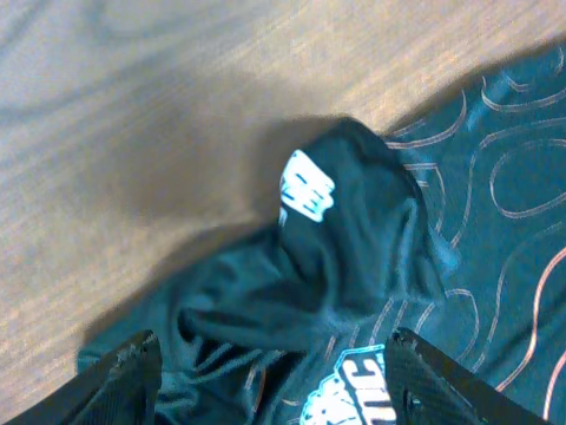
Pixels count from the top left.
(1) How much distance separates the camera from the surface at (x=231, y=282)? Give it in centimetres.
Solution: 20.2 centimetres
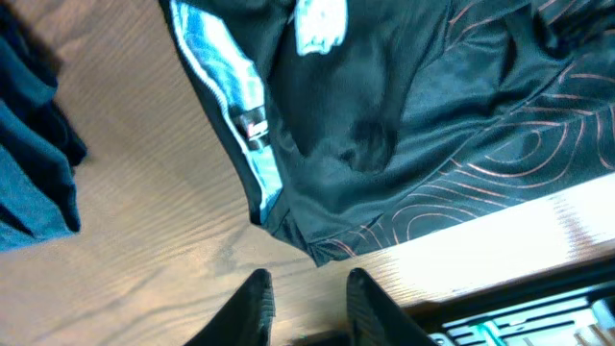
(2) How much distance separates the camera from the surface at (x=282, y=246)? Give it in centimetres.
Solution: 30.3 centimetres
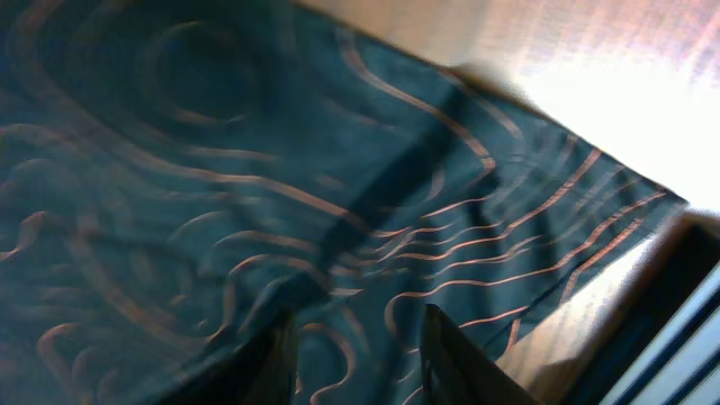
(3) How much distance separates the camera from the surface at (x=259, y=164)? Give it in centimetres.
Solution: 16.0 centimetres
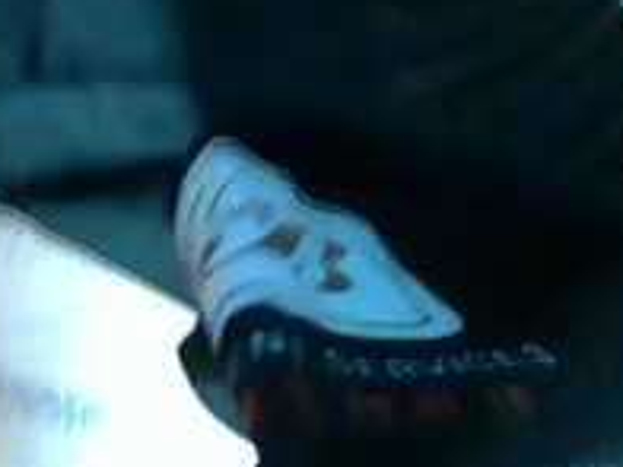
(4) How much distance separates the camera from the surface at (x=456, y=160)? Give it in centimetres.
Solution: 20.1 centimetres
